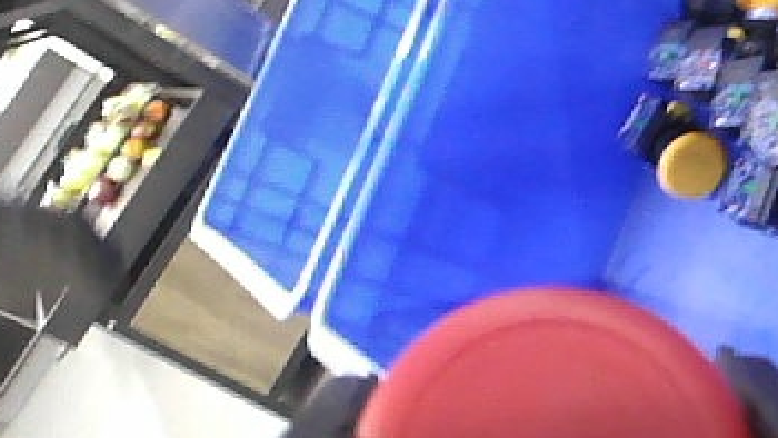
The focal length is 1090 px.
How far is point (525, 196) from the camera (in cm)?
64.6
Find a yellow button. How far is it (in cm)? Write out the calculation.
Location: (692, 167)
Opposite edges: (668, 191), (718, 141)
Apparent span = √((718 - 668)² + (191 - 141)²) = 71 px
True span ≈ 3.9 cm
Distance from the camera = focal length · true span / apparent span = 1090 · 3.9 / 71 = 59.9 cm
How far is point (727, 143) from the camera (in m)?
0.593
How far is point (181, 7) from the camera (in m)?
1.018
